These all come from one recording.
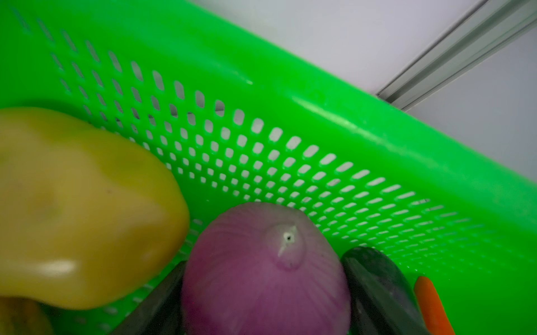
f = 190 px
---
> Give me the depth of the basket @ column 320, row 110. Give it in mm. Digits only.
65
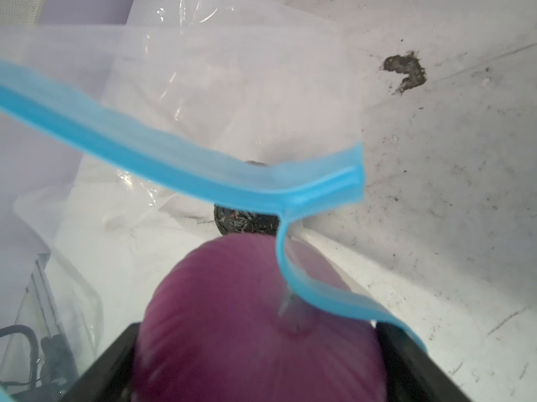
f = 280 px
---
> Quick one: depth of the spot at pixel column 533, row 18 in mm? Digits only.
148
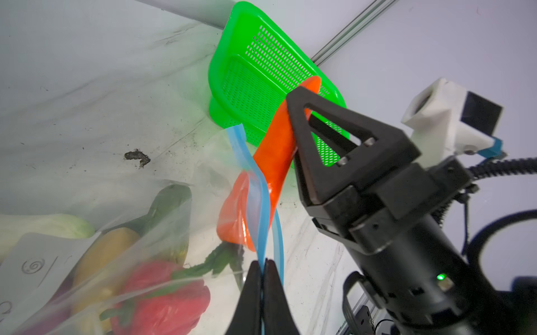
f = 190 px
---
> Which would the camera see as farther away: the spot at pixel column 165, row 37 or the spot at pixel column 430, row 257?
spot at pixel column 165, row 37
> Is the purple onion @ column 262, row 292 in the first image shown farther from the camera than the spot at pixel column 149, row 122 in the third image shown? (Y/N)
N
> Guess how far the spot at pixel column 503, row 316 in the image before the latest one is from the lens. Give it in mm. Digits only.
146
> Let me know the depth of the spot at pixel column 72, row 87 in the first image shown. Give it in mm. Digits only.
77
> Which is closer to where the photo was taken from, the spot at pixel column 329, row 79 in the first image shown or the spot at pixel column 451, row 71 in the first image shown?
spot at pixel column 329, row 79 in the first image shown
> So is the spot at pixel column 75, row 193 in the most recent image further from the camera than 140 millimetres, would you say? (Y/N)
Y
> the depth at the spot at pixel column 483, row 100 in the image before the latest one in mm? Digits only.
158
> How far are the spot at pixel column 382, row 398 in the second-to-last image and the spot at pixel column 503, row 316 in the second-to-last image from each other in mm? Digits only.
108
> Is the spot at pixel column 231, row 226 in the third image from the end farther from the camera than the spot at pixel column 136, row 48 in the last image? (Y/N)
N
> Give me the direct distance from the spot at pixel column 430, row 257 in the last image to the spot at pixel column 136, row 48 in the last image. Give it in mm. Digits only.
439
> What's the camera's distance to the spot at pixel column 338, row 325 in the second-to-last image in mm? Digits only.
81
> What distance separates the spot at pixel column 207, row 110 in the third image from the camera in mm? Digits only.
369
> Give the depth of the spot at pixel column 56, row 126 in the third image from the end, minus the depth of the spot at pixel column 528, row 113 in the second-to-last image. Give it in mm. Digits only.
-74
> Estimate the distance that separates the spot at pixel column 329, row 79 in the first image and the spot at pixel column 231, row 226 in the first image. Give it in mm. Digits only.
63
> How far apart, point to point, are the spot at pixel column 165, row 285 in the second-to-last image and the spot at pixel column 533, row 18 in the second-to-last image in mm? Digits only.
215
